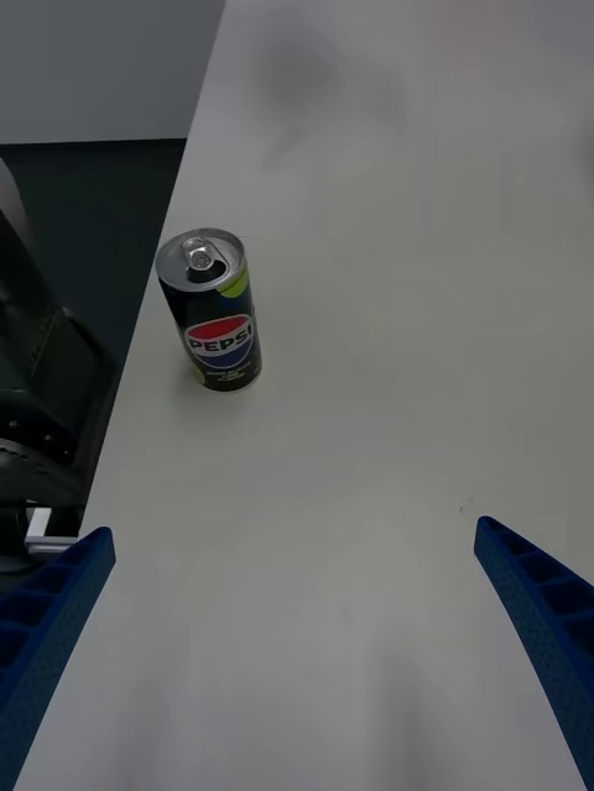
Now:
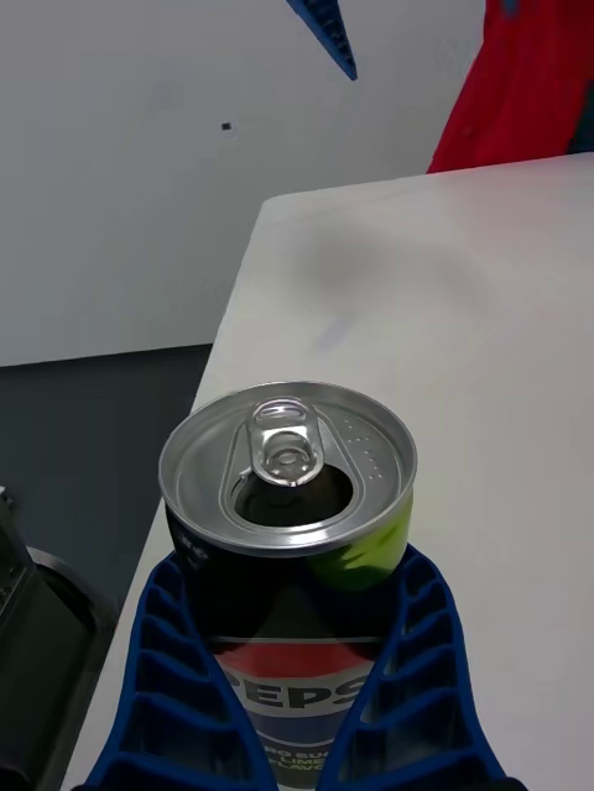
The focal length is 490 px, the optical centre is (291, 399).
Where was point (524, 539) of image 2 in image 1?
[376, 293]
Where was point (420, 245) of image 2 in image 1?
[371, 60]
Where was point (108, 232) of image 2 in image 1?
out of view
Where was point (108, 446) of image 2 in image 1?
[74, 240]
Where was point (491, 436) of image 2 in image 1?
[377, 233]
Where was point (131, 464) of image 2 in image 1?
[99, 259]
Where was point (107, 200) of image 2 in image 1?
out of view
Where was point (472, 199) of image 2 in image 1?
[435, 6]
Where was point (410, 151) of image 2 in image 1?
out of view
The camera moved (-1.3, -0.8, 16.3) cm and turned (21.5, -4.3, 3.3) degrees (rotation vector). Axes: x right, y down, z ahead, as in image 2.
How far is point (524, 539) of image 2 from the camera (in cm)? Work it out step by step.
In image 1: (376, 293)
Lens distortion: small
With the camera's turn undone = (376, 293) rotated by (-21.5, 4.3, -3.3) degrees = (413, 473)
Parallax in x = 413 - 524 = -111 px
Pixels from centre = 413 - 291 = 122 px
Depth = (focal length * move right - pixels from centre * move ahead) / parallax = (490 * (-1.3) - 122 * 16.3) / (-111) = (-637 - 1988.6) / (-111) = -2625.6 / (-111) = 23.7 cm
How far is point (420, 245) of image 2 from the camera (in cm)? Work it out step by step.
In image 1: (371, 60)
Lens distortion: too large to triangulate
Depth ≈ 56.4 cm
